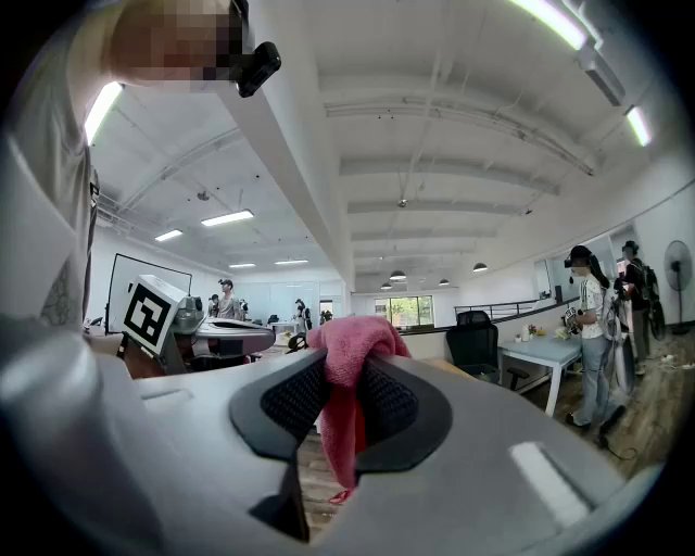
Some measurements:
Figure out the depth difference between the surface at x=331, y=135 and the closer surface at x=301, y=207
0.59 m.
Say which is more distant from the camera: the surface at x=254, y=180 or the surface at x=303, y=371.
The surface at x=254, y=180.
Given the surface at x=320, y=239 and the surface at x=299, y=368, return the one farther from the camera.
The surface at x=320, y=239.
Give me the depth of the surface at x=431, y=234.
5.01 m.
Q: distance between the surface at x=299, y=368 and the surface at x=301, y=207?
1.57 m.
